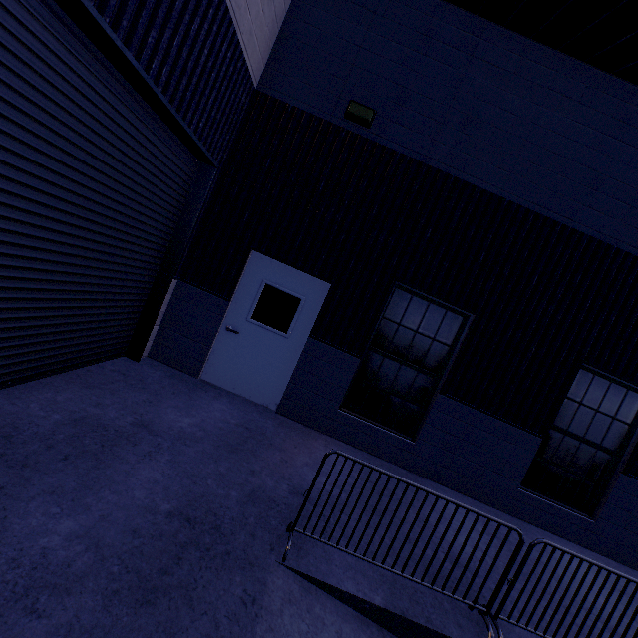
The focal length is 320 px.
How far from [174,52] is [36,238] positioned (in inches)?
94.9

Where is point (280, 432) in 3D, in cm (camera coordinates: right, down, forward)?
(-61, 180, 507)

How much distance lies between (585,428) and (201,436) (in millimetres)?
6523

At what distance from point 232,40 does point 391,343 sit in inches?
199

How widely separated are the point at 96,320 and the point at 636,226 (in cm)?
858

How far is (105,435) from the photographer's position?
3.31m

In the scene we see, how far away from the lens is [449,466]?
18.6 ft

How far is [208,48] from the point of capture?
3887mm

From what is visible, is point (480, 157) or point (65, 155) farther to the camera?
point (480, 157)

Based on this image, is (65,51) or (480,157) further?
(480,157)

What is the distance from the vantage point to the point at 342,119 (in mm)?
5406

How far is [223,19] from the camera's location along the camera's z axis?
12.9ft

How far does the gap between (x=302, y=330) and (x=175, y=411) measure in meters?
2.38

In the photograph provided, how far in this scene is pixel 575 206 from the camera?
5.39m

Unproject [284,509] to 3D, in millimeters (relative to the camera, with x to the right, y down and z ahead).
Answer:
(-363, 2013, 3363)

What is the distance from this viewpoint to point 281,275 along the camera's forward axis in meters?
5.66

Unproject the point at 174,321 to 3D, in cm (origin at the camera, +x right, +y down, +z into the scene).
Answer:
(-255, 4, 566)

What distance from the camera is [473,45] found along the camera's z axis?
5297 mm

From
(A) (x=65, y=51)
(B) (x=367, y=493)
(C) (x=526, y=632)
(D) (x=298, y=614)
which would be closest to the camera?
(D) (x=298, y=614)

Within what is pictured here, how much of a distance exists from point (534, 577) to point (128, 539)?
487cm

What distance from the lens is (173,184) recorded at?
468 cm

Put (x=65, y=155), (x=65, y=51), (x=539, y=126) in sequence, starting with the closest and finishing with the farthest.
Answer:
(x=65, y=51), (x=65, y=155), (x=539, y=126)
